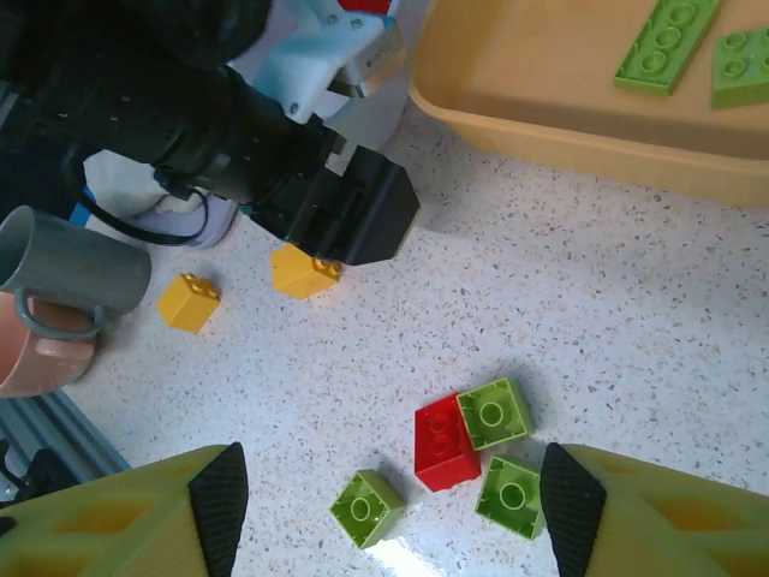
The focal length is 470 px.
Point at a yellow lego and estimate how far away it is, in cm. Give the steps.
Pixel: (190, 299)
Edge pixels: (168, 287), (208, 317)
Size in the image = sqrt((208 - 168)^2 + (317 - 287)^2) = 50 px
Real size: about 4.3 cm
Distance = focal length * real size / size in the image = 470 * 4.3 / 50 = 40.4 cm
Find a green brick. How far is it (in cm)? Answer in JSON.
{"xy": [655, 63], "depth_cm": 27.0}
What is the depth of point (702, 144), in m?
0.254
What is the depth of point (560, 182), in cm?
29.4
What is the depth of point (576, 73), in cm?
30.3
